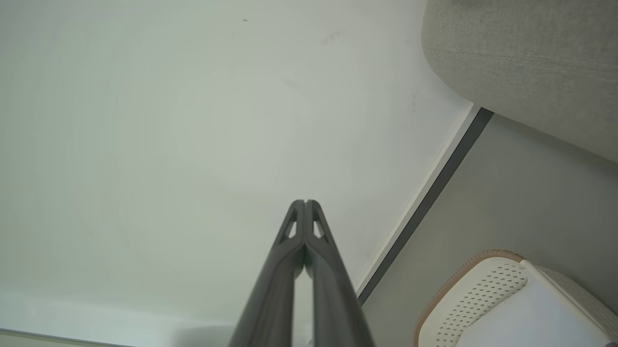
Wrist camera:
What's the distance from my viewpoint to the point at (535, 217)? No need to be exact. 43 cm
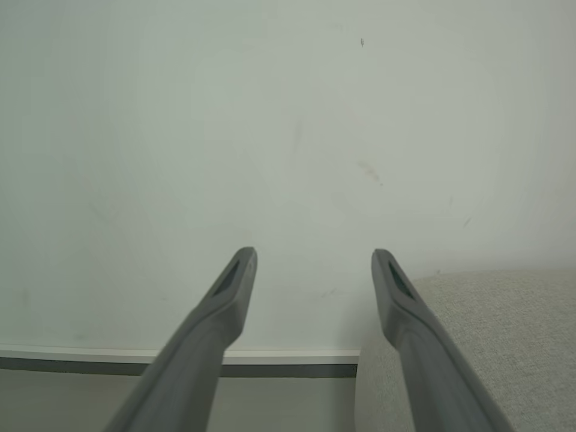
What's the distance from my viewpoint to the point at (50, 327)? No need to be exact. 59 cm
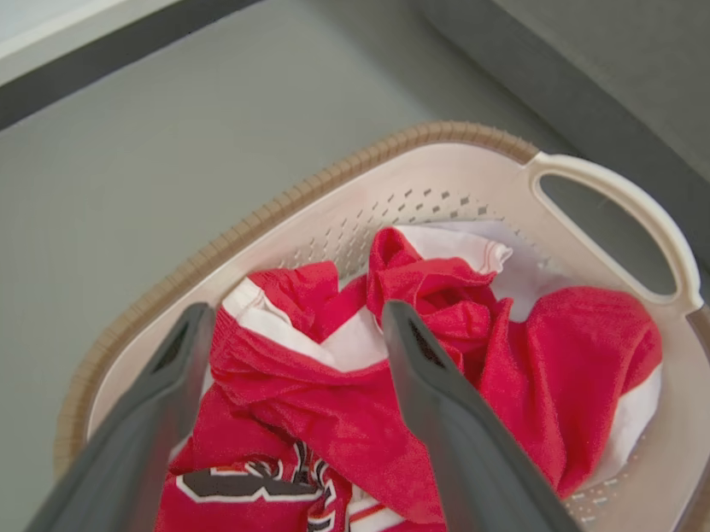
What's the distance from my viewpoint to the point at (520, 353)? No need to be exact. 25 cm
